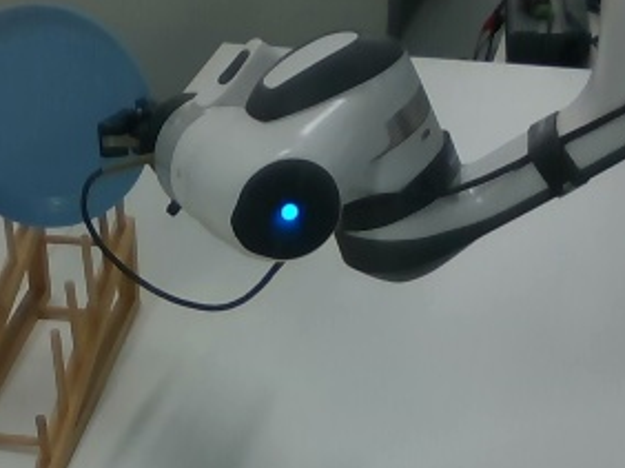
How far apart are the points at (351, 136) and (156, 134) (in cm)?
20.3
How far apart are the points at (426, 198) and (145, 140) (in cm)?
24.3
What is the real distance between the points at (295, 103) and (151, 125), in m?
0.182
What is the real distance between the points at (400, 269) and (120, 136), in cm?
27.1
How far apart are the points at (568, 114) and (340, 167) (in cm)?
17.7
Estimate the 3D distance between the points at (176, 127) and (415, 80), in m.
0.177
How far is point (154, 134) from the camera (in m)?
1.040
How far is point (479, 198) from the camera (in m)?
0.934
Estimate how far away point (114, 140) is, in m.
1.094
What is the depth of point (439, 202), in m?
0.930
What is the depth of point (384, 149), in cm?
90.1
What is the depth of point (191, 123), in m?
0.967
